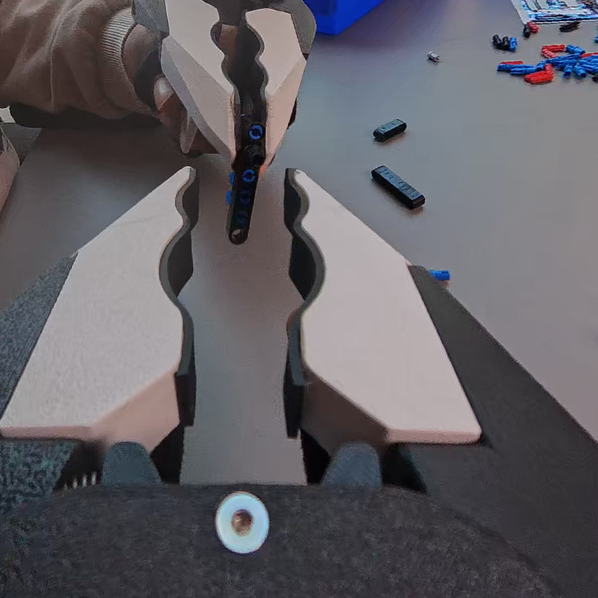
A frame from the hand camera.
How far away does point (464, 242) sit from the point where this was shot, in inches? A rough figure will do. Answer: 10 in
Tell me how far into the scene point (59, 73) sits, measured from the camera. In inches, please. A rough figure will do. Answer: 12 in
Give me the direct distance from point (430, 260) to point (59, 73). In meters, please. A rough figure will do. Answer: 0.30 m
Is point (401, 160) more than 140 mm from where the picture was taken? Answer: yep
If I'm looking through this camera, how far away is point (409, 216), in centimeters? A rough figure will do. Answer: 26 cm
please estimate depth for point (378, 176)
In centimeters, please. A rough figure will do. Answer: 27 cm
